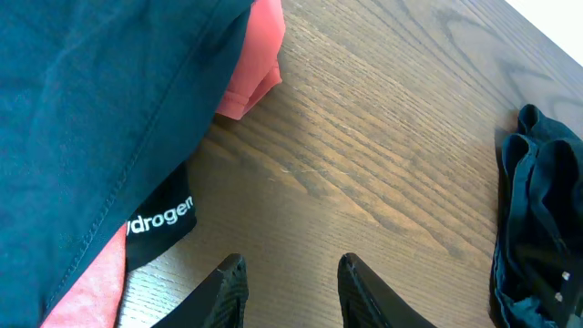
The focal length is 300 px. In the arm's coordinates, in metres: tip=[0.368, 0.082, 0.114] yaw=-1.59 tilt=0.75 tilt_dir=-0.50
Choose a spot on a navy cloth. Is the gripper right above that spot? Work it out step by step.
Navy cloth: pixel (118, 66)
Where the gripper would land: (222, 243)
Gap right in the picture: about -0.068 m
Gap up in the picture: about 0.096 m
Picture right, in the arm's axes = (cos(yaw), sin(yaw)) = (cos(-1.59), sin(-1.59)) = (-0.019, -1.000)
Picture up, in the arm's axes = (-sin(yaw), cos(yaw)) = (1.000, -0.019)
Move = gap right * picture right + gap up * picture up = -0.068 * (-0.019, -1.000) + 0.096 * (1.000, -0.019) = (0.097, 0.066) m
New position = tip + move = (0.368, 0.082) + (0.097, 0.066) = (0.465, 0.148) m
Length of the move = sqrt(0.097^2 + 0.066^2) = 0.117 m
Lined up (within 0.02 m)? 0.117 >= 0.02, so no
